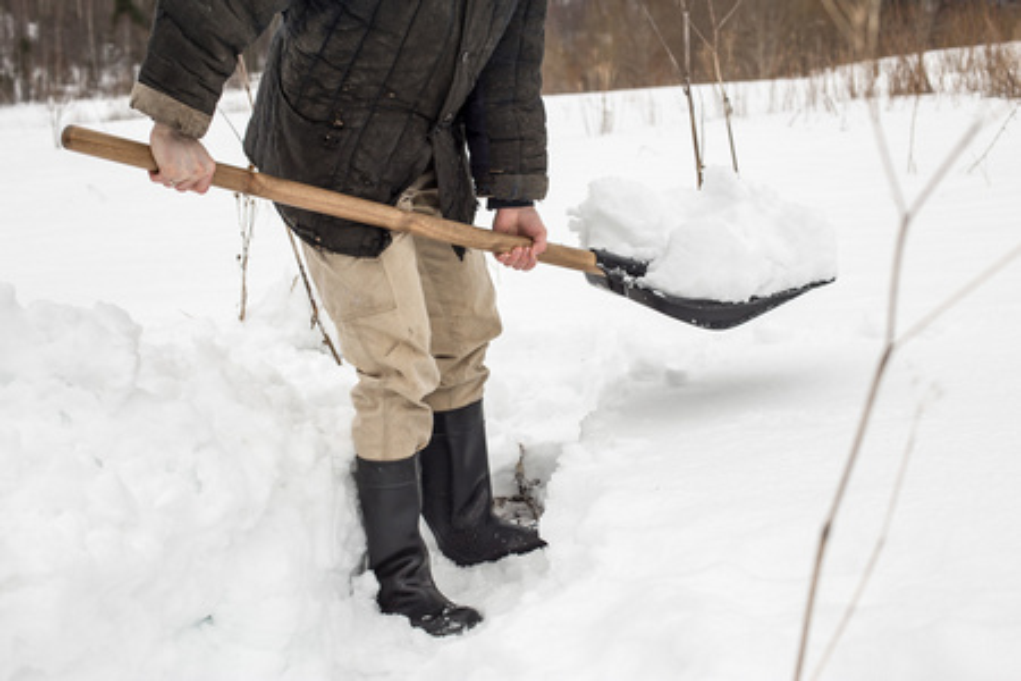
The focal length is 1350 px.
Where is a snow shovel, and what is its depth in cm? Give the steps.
Pixel: (457, 234)
Edge pixels: (62, 139), (824, 282)
Apparent size = sqrt((824 - 62)^2 + (282 - 139)^2) = 775 px
Real size ≈ 145.8 cm
Distance = focal length * real size / apparent size = 1350 * 145.8 / 775 = 254.0 cm
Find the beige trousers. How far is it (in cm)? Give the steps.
Pixel: (409, 332)
Edge pixels: (404, 457), (416, 182)
Apparent size = sqrt((416 - 404)^2 + (457 - 182)^2) = 275 px
Real size ≈ 50.5 cm
Distance = focal length * real size / apparent size = 1350 * 50.5 / 275 = 247.9 cm
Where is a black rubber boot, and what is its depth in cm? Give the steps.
Pixel: (404, 548)
Edge pixels: (373, 461), (434, 634)
Apparent size = sqrt((434 - 373)^2 + (634 - 461)^2) = 183 px
Real size ≈ 34.2 cm
Distance = focal length * real size / apparent size = 1350 * 34.2 / 183 = 252.3 cm
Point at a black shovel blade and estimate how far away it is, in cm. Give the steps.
Pixel: (684, 307)
Edge pixels: (586, 275), (829, 282)
Apparent size = sqrt((829 - 586)^2 + (282 - 275)^2) = 243 px
Real size ≈ 51.3 cm
Distance = focal length * real size / apparent size = 1350 * 51.3 / 243 = 285.0 cm
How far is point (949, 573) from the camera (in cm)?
205.2
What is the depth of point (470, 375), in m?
2.697
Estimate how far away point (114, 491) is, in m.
2.164
